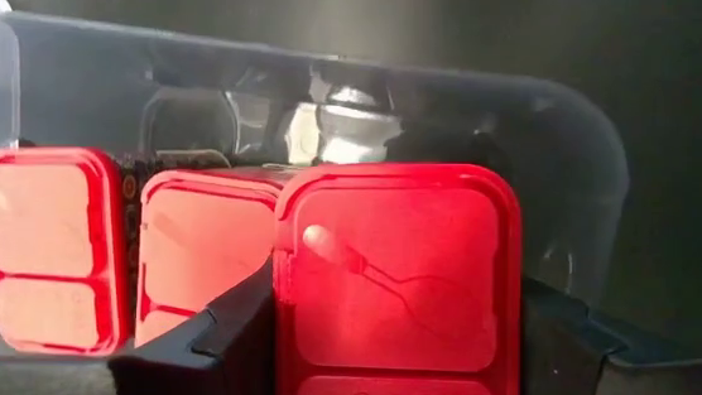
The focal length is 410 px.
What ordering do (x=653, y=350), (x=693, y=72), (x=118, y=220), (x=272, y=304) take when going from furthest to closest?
(x=693, y=72), (x=118, y=220), (x=272, y=304), (x=653, y=350)

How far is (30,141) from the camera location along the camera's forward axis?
21.3cm

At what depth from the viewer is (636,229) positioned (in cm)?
16.9

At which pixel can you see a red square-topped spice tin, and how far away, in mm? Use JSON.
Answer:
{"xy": [397, 271], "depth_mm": 76}

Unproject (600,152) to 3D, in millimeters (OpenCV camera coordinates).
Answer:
(102, -18, 168)

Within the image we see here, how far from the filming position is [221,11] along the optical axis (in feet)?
0.617

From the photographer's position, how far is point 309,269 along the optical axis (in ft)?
0.254

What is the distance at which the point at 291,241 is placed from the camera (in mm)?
78

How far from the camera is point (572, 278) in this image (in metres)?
0.175

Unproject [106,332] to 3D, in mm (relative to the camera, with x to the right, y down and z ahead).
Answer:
(-69, 38, 113)

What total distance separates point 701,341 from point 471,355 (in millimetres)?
158

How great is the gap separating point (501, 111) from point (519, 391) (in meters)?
0.124

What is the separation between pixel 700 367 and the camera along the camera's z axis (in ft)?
0.145

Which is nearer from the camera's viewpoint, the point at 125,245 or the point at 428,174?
the point at 428,174

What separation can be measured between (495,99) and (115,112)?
0.181 metres

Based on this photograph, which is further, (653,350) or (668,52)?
(668,52)

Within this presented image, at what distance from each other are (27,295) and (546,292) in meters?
0.139

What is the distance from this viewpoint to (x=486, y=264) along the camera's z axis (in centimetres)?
7.5
